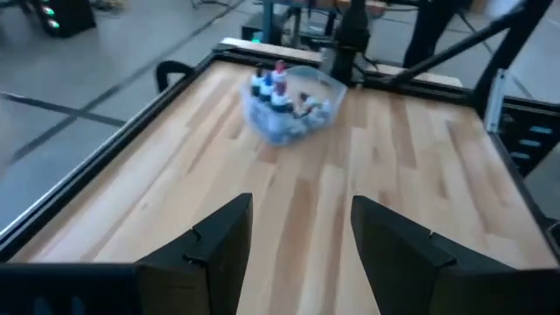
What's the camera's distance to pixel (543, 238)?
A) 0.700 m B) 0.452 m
B)
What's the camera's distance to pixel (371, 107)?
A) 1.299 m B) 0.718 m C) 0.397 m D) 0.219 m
B)
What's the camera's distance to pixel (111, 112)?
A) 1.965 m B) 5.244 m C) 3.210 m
A)
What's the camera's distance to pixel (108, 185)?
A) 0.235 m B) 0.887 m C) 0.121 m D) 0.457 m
D)
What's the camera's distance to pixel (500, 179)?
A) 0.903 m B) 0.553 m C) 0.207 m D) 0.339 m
B)
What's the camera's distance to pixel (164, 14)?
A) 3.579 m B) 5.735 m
A)
